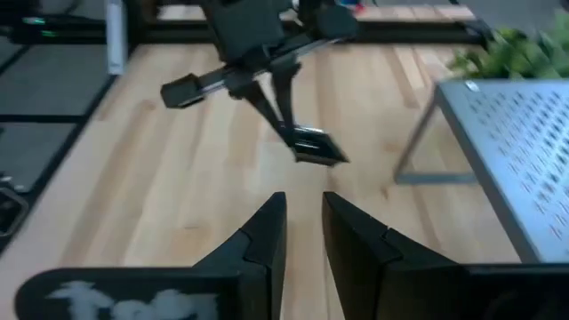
Question: From the tips of the fingers, how far forward along the approach axis is the square plate at (317, 148)? (Unit: centimetres) No need to be exact. Tell me briefly.
Answer: About 18 cm.

Question: Relative to my gripper, is the square plate at (317, 148) on the left or the right? Tell me briefly.
Answer: Hmm, right.

